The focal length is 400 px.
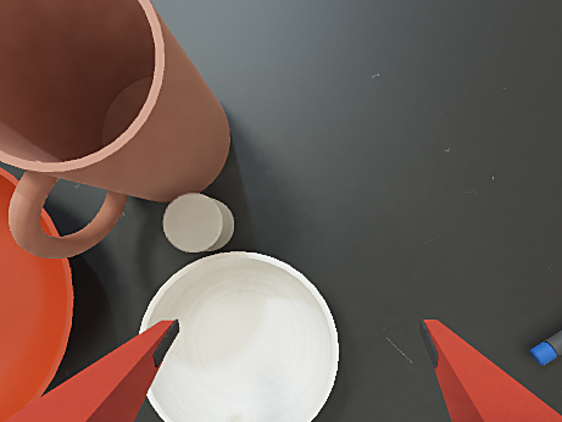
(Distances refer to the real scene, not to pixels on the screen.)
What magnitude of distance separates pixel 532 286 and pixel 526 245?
24 mm

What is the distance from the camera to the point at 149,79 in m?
0.250

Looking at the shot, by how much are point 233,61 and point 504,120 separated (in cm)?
16.5

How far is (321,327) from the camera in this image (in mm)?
218

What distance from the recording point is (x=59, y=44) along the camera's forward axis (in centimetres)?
19.4

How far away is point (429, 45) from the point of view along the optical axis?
24.1cm

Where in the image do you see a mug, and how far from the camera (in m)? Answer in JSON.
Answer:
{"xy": [76, 88], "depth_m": 0.219}

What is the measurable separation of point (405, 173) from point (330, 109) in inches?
2.30

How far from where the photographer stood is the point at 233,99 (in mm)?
249

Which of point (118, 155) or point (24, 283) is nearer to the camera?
point (118, 155)

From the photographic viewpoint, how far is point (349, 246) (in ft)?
0.775

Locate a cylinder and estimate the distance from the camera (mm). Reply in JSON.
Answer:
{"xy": [198, 223], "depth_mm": 212}

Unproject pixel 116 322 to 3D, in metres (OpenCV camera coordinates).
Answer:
(-0.096, 0.066, 0.245)

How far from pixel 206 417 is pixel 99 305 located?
9.1 cm

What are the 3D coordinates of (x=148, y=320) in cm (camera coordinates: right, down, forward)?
(-6.8, 5.7, 21.3)

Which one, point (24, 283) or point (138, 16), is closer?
point (138, 16)

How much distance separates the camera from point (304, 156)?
24.3 centimetres

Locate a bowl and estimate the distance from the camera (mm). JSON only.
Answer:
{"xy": [243, 353], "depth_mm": 233}

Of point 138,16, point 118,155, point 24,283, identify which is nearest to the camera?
point 118,155

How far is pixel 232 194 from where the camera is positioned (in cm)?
24.5
